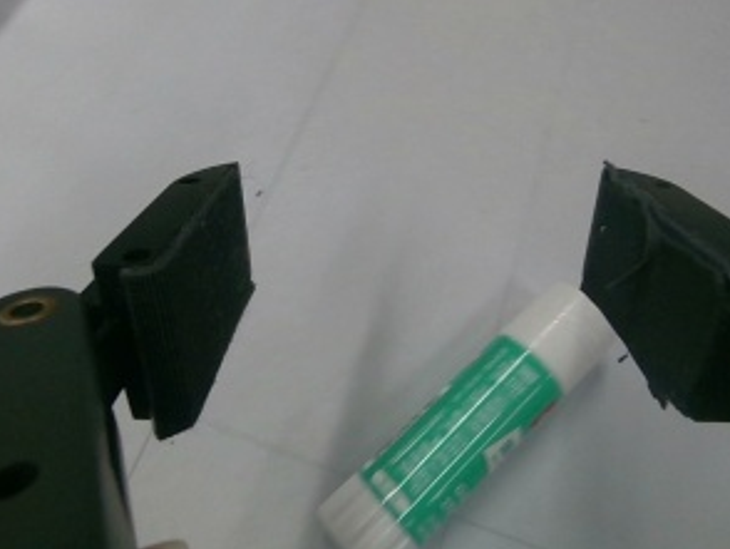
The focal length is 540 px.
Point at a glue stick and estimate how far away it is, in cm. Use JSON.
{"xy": [465, 433], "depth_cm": 13.9}
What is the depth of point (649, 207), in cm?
9.2
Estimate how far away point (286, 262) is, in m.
0.187
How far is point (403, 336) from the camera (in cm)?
17.6
